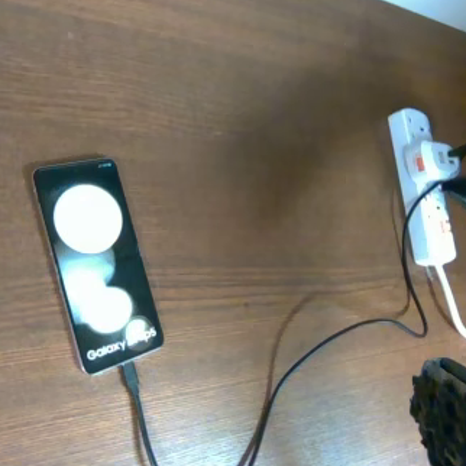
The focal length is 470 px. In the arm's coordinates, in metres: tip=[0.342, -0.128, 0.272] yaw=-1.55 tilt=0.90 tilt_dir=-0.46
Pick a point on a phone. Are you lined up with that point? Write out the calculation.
Phone: at (106, 290)
Spot straight below the gripper: (1, 367)
Error right in the picture ≈ 0.070 m
Error up in the picture ≈ 0.061 m
Picture right, in the arm's axes = (cos(yaw), sin(yaw)) = (cos(-1.55), sin(-1.55)) = (0.021, -1.000)
Picture up, in the arm's axes = (-sin(yaw), cos(yaw)) = (1.000, 0.021)
Move = error right * picture right + error up * picture up = 0.070 * (0.021, -1.000) + 0.061 * (1.000, 0.021) = (0.062, -0.069) m
Target = tip + move = (0.342, -0.128) + (0.062, -0.069) = (0.404, -0.197) m
Distance to move = sqrt(0.062^2 + (-0.069)^2) = 0.093 m
Lined up (within 0.02 m)? 0.093 >= 0.02, so no
